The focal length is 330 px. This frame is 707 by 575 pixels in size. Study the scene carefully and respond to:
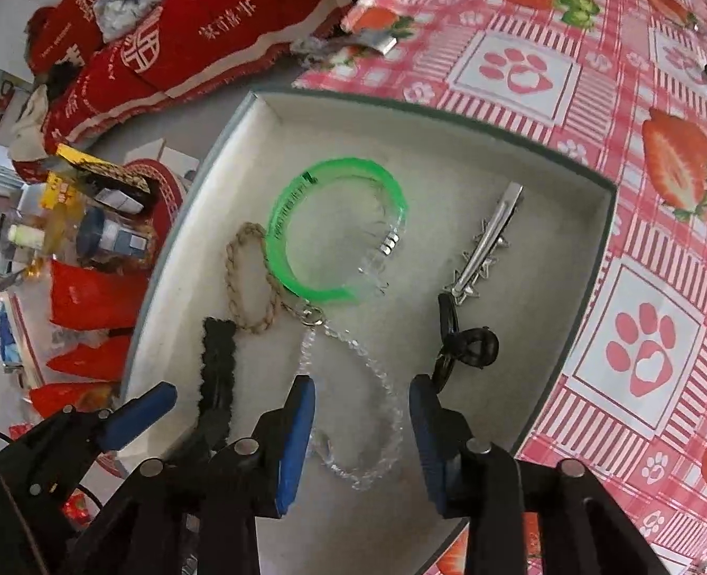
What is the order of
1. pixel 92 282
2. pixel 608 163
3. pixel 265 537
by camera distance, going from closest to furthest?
pixel 608 163 < pixel 265 537 < pixel 92 282

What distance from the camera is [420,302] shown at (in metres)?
0.15

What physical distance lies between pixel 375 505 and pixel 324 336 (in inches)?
3.63

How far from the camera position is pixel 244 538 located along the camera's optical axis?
0.155ft

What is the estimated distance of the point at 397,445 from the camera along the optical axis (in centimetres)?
14.0

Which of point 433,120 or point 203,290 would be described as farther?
point 203,290

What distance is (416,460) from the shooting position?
0.14 m

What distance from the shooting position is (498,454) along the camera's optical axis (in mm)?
70

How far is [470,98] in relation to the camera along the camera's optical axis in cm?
16.0

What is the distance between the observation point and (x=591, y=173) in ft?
0.34

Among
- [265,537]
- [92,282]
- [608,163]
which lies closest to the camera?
[608,163]

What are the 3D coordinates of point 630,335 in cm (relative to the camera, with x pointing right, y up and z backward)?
(13.3, -2.1, -11.3)

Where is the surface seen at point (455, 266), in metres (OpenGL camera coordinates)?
(0.047, 0.010, -0.144)

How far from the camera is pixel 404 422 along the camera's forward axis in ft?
0.46

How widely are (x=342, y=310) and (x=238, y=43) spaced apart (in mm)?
1056

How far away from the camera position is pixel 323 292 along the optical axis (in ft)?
0.49

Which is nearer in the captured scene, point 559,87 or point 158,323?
point 559,87

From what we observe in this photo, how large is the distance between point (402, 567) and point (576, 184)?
0.21m

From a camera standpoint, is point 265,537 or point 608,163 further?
point 265,537

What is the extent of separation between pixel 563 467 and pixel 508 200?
0.11m

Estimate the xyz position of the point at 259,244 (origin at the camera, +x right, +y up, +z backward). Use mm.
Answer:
(-54, 25, -183)

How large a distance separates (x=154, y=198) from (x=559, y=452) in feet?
2.31

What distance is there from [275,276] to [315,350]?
0.05 meters
